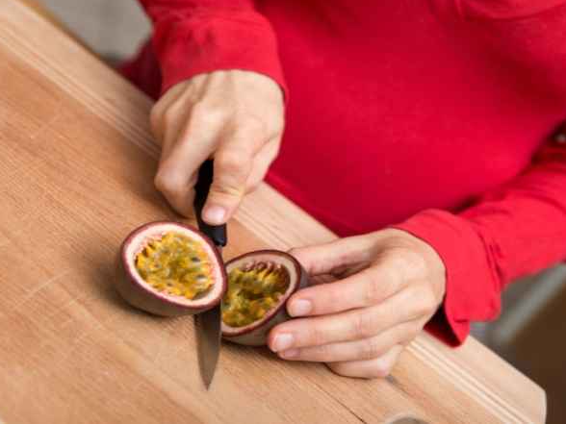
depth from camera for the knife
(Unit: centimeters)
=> 71.5 cm
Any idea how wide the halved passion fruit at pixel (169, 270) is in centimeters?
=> 5.7 cm
